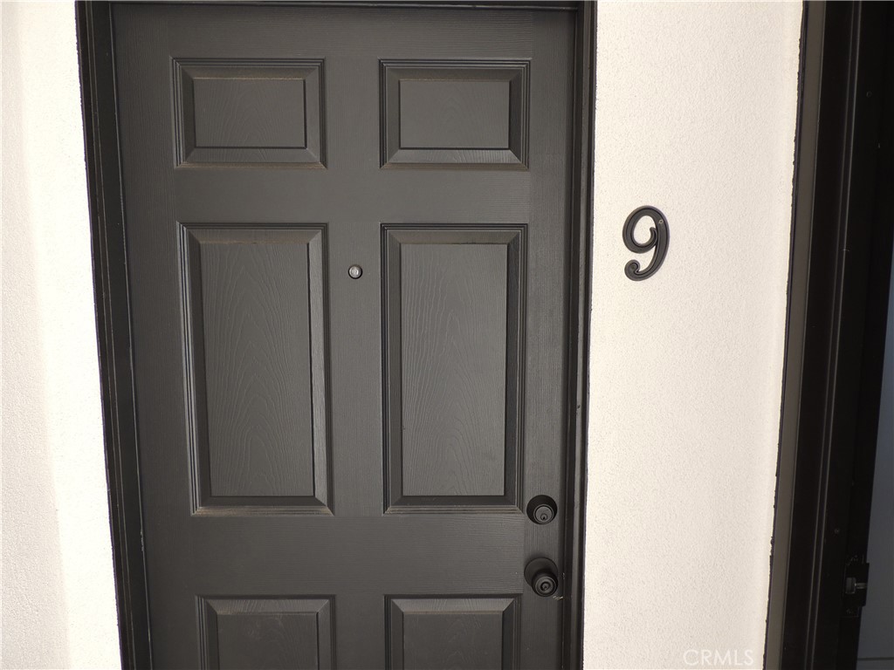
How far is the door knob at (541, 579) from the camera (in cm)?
128.4
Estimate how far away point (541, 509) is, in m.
1.274
